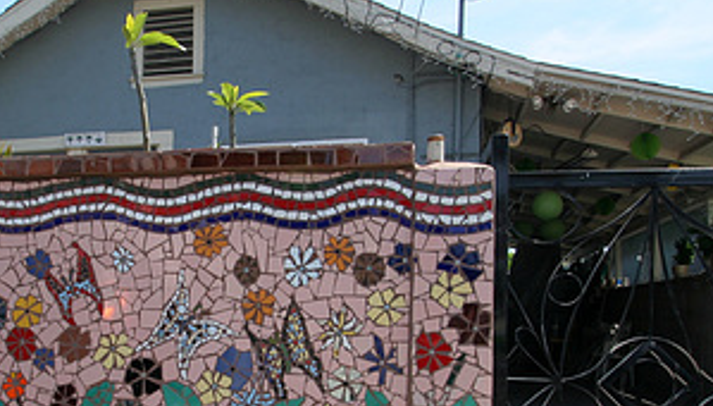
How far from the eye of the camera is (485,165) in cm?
382

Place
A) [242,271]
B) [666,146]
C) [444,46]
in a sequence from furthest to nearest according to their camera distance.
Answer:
[666,146] → [444,46] → [242,271]

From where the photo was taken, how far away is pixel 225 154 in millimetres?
3813

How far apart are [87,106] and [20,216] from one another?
21.2 ft

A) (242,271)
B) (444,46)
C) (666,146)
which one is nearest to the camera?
(242,271)

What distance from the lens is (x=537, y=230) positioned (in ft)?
37.1

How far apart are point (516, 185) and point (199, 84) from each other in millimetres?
6617

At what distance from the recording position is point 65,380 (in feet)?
12.5

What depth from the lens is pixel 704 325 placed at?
36.7 ft

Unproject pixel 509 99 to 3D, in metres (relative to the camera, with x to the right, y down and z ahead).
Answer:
(1.75, -1.20, 9.83)

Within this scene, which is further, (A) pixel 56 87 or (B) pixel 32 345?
(A) pixel 56 87

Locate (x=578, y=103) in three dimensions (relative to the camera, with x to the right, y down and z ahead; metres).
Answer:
(2.27, -1.01, 8.81)

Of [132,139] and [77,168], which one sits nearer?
[77,168]

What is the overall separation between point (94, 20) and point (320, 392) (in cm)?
792

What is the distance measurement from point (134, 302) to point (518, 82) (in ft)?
19.3

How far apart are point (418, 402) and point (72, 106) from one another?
782 centimetres

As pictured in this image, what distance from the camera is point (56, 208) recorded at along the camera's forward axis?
392cm

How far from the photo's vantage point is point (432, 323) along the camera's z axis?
3.67 meters

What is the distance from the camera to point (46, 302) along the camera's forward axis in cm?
387

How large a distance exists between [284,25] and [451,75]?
2.09 meters

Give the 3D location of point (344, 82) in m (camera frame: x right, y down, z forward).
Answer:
(-0.17, -1.40, 9.55)

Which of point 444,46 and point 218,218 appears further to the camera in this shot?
point 444,46

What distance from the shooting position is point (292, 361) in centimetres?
370
